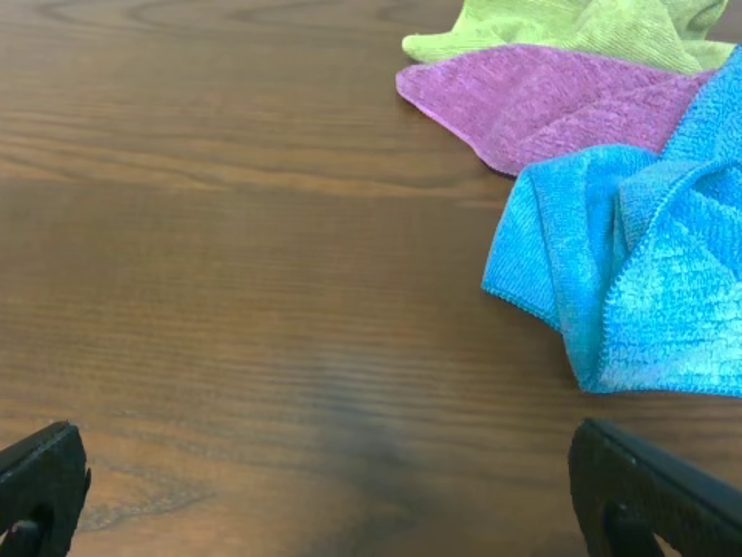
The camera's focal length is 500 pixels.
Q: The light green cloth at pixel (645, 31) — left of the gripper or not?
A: no
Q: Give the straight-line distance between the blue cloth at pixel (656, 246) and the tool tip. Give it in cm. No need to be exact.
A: 18
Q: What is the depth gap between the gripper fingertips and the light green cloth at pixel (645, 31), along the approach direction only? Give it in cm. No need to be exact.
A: 31
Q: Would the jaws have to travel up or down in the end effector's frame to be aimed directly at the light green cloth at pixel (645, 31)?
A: up
